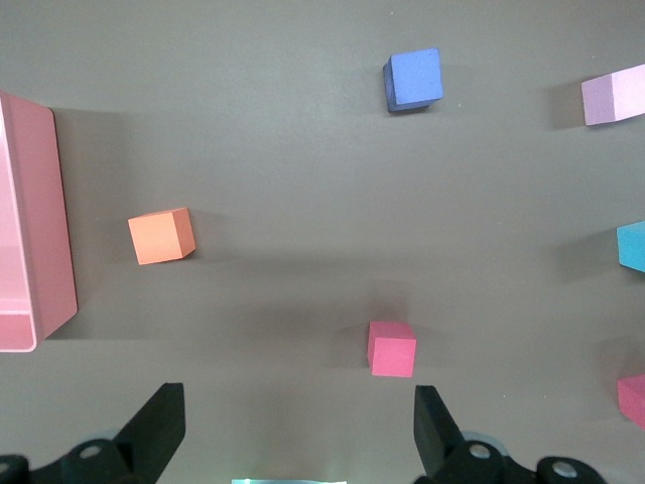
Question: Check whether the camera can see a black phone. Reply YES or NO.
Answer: NO.

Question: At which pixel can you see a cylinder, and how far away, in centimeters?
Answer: I can't spot any cylinder.

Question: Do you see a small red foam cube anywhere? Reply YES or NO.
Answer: YES.

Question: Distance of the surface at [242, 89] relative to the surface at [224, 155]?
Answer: 9.3 centimetres.

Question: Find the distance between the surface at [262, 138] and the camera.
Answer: 54.5 centimetres.

